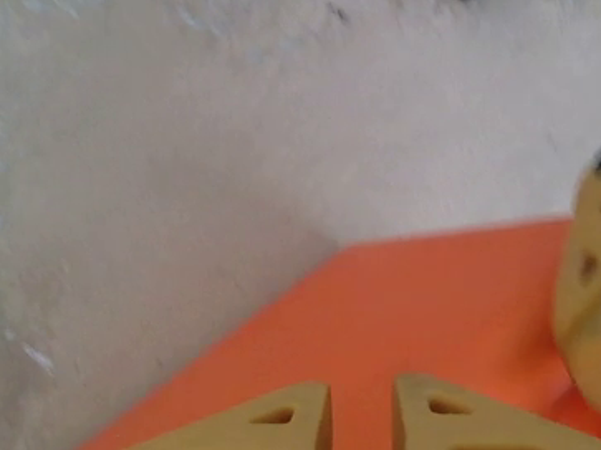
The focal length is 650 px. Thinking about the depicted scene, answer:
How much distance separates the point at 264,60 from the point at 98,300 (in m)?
0.114

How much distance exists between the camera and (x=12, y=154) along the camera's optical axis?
22.4 cm

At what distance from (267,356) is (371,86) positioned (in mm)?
137

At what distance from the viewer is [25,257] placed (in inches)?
8.76

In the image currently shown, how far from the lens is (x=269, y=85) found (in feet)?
0.871

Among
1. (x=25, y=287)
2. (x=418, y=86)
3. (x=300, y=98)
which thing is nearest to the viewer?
(x=25, y=287)

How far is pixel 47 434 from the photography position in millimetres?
221

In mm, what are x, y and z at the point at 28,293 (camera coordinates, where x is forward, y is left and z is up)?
(222, 89, -22)

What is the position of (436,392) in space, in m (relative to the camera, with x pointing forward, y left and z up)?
(0.085, -0.018, -0.022)

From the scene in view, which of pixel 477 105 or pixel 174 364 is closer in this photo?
pixel 174 364

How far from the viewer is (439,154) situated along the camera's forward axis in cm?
29.8

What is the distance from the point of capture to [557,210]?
1.071 feet

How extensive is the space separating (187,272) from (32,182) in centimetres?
6.2

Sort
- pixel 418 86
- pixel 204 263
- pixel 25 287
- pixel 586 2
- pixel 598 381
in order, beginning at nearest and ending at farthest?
pixel 598 381
pixel 25 287
pixel 204 263
pixel 418 86
pixel 586 2

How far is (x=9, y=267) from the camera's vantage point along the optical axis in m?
0.221

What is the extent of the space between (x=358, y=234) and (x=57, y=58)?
0.135 meters

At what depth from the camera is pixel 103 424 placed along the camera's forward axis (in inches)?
8.98

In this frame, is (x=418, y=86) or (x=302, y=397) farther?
(x=418, y=86)

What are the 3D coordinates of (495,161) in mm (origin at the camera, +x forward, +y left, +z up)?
(312, -97, 31)

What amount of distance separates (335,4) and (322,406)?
23.4cm

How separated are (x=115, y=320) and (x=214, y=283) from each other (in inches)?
1.47

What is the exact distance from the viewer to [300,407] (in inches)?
3.27

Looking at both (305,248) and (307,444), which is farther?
(305,248)
